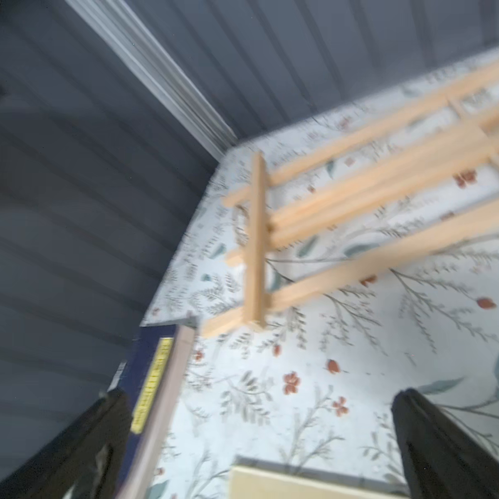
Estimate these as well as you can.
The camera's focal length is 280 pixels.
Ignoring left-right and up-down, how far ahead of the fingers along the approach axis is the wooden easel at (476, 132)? Around 178 mm forward.
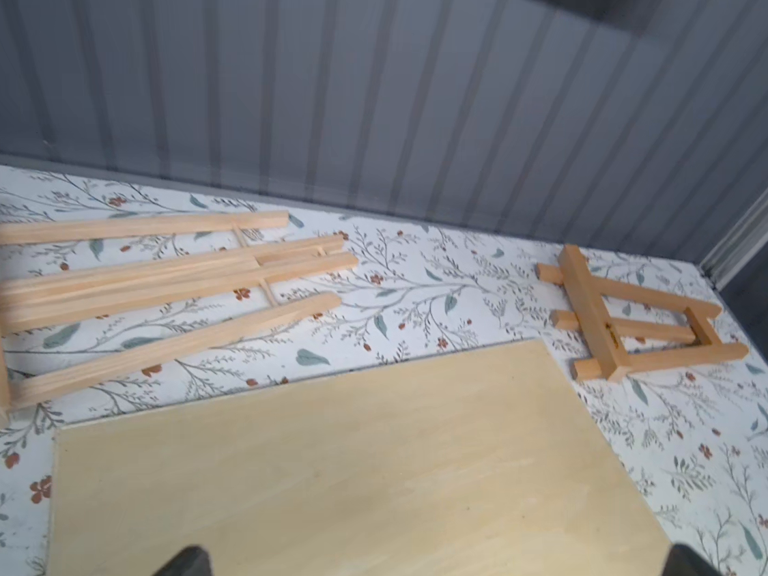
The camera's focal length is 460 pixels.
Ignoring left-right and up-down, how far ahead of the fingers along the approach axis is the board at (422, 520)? Around 193 mm forward.
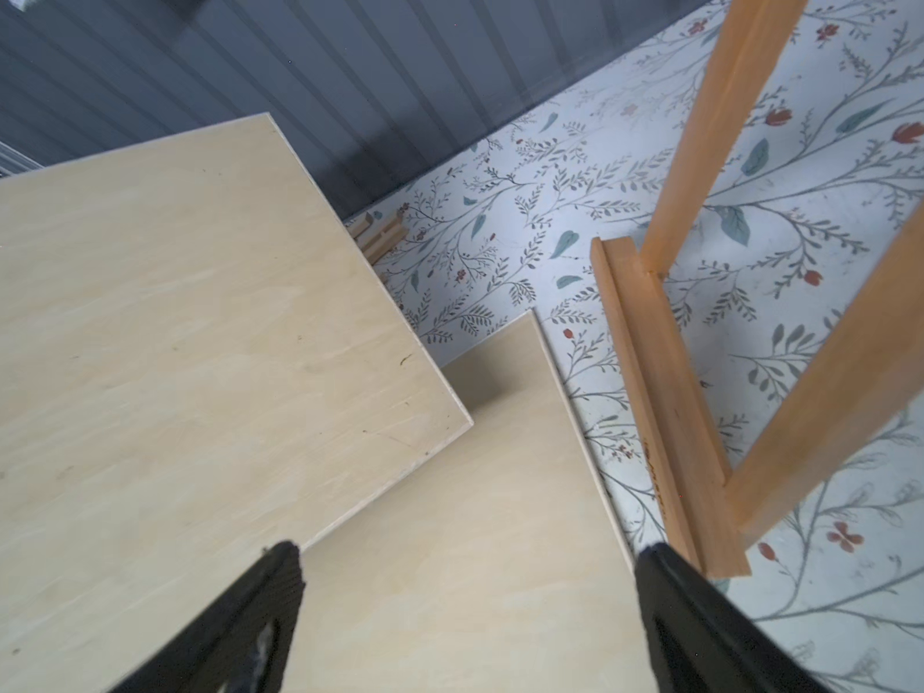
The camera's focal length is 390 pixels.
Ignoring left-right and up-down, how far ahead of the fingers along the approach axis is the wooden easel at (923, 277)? Around 12 mm forward.
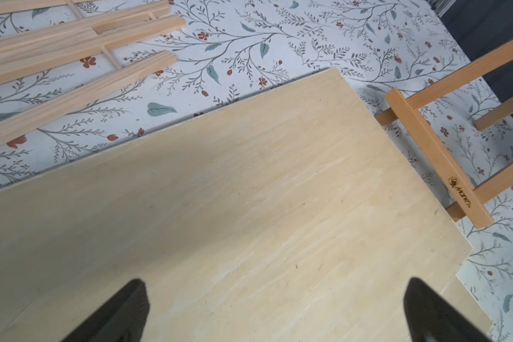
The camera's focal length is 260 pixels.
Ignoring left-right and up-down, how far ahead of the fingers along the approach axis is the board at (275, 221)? Around 155 mm forward.
